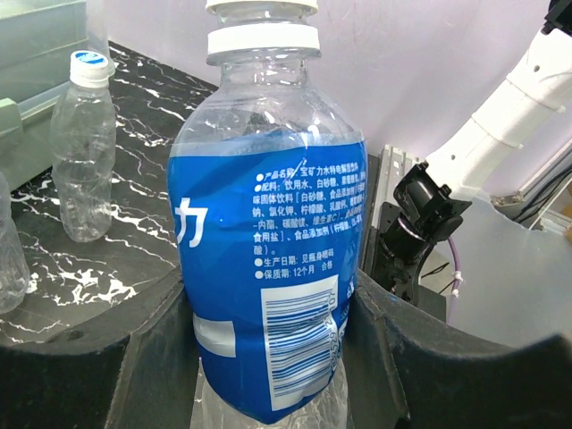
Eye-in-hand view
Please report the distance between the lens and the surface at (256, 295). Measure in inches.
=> Looks like 3.6 in.
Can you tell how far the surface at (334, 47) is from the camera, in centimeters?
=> It's 71.2 cm away.
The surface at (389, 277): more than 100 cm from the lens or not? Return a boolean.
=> false
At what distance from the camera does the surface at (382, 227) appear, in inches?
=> About 23.9 in from the camera.
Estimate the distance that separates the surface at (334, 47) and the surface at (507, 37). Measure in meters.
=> Around 0.283 m, point to point.
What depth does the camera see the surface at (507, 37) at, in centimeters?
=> Around 63.4 cm.
